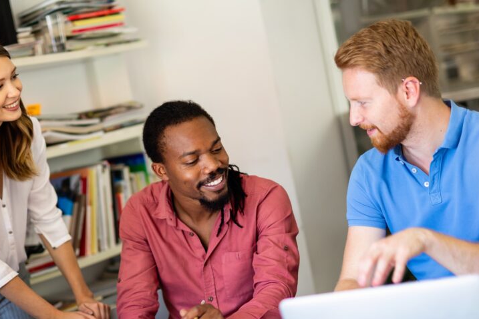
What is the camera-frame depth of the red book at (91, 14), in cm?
318.9
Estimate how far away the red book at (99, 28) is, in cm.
319.9
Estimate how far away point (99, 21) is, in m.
3.199
